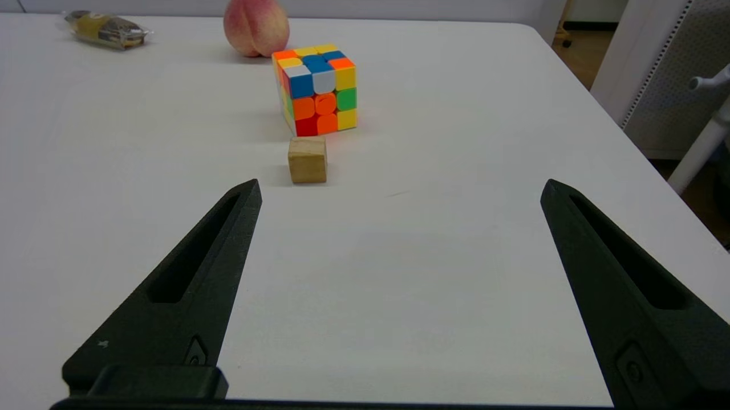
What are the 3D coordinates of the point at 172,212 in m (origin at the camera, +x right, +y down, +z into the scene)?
(-0.134, 0.003, 0.254)

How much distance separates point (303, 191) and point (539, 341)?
0.179m

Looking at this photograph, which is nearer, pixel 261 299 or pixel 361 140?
pixel 261 299

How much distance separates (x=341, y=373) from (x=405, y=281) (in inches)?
2.50

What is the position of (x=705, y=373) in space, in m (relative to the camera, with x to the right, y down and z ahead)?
(0.060, 0.029, 0.065)

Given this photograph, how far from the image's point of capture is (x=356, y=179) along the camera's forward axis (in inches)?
11.27

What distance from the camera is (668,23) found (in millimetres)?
1129

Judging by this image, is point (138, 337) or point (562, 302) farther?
point (562, 302)

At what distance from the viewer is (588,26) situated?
2.868 metres

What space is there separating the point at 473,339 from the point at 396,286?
49mm

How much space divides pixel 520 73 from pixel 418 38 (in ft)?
0.565

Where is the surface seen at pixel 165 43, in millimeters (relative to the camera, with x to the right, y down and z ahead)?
(-293, -240, 534)

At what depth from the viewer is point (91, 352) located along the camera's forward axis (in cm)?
6.6

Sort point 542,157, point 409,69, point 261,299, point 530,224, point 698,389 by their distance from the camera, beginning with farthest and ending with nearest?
point 409,69 > point 542,157 > point 530,224 > point 261,299 > point 698,389

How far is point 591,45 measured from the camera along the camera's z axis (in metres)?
2.562

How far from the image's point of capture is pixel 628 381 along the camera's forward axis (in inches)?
3.16

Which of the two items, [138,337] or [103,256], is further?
[103,256]

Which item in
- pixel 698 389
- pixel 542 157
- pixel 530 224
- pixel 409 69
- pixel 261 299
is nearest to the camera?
pixel 698 389

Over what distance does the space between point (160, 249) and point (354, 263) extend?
0.121 m

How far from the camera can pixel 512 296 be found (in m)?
0.203

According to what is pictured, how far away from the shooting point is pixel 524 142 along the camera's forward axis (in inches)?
13.22

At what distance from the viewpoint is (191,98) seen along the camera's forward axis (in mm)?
396

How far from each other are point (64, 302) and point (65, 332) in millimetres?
21
